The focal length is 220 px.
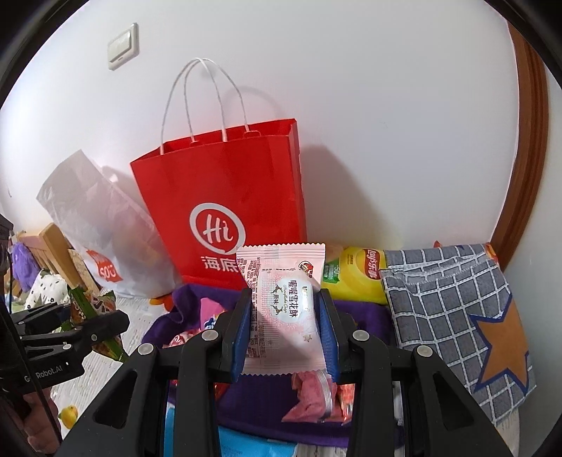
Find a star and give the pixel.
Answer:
[505,344]

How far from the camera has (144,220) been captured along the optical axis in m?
0.34

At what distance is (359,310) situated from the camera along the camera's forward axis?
11.77 inches

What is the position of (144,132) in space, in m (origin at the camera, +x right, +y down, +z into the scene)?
(-0.272, -0.205, 0.316)

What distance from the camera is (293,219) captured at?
24.7cm

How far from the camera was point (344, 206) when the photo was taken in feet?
1.20

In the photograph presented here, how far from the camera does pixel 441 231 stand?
0.36m

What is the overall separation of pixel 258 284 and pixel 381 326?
240 millimetres

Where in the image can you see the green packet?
(93, 309)

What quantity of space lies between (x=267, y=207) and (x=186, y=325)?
0.822 ft

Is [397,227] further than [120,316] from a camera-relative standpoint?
Yes

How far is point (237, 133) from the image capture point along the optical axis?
0.29m

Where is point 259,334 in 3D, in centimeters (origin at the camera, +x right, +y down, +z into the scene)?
(-1.3, 4.7, 10.0)

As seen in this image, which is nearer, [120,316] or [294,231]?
[120,316]

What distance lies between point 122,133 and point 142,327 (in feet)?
1.29

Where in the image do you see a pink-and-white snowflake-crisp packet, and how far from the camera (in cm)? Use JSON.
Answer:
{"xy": [284, 312], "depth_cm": 10.1}

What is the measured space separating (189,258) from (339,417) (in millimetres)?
319

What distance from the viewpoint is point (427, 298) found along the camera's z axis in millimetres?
283

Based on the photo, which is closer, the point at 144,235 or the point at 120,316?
the point at 120,316

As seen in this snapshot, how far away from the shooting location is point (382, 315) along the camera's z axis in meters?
0.28
